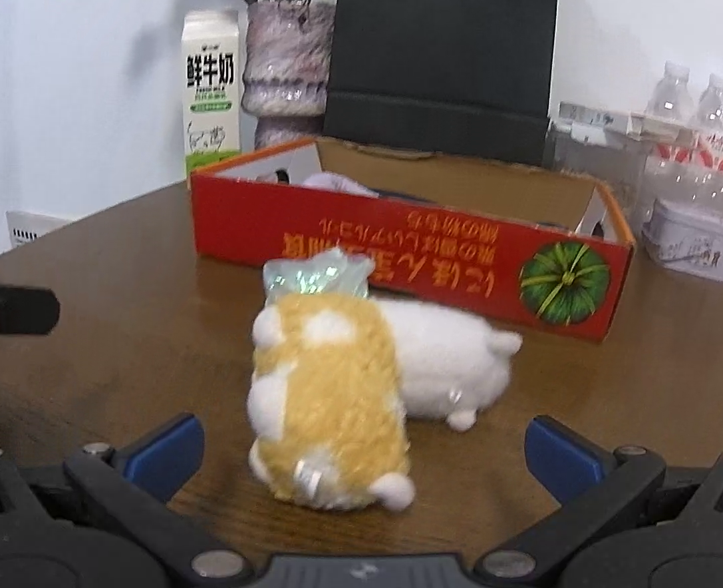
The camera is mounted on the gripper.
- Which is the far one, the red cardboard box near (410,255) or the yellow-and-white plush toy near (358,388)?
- the red cardboard box
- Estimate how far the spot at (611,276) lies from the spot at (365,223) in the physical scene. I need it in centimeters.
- 16.6 cm
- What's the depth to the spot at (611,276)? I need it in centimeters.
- 28.3 cm
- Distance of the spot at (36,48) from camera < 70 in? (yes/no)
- yes
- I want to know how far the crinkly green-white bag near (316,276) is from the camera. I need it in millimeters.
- 247 mm
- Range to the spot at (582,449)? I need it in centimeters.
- 9.9 cm
